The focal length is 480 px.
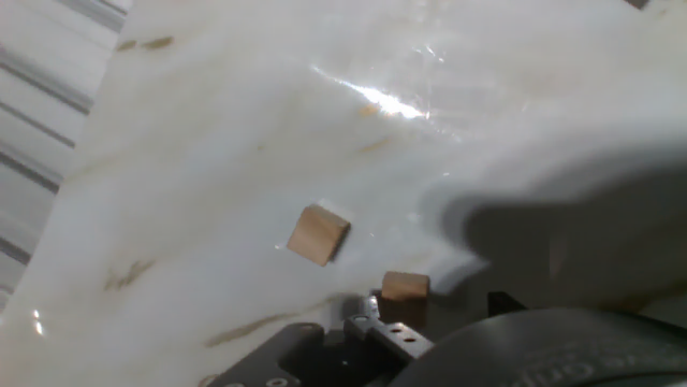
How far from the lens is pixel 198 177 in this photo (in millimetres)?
240

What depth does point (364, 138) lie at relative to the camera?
8.87 inches

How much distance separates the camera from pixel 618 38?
204mm

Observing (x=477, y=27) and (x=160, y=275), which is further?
(x=160, y=275)

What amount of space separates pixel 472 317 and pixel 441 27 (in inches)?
5.20

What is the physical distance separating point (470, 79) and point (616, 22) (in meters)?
0.063

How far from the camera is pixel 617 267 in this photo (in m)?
0.213

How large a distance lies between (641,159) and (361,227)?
12.4 centimetres

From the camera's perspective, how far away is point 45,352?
0.265 m

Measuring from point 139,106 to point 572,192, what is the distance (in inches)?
8.21

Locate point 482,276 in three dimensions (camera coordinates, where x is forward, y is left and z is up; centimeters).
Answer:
(22.3, -6.1, -3.7)

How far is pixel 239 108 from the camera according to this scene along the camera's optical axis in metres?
0.233

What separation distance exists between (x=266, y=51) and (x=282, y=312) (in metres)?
0.126

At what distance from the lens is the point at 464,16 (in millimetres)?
213

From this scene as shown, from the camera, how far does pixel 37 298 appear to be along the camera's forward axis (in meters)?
0.263

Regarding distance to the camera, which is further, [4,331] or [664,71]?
[4,331]

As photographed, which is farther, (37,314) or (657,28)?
(37,314)

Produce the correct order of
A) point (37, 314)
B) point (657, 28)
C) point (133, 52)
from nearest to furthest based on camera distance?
point (657, 28)
point (133, 52)
point (37, 314)

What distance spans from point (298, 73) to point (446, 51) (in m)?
0.068

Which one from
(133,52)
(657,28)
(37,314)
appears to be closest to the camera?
(657,28)

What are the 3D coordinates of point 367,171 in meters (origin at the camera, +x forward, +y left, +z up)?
(0.227, -0.008, 0.011)

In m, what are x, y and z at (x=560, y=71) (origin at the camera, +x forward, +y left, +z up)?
(0.209, -0.090, 0.053)

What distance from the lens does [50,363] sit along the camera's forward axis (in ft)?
0.870
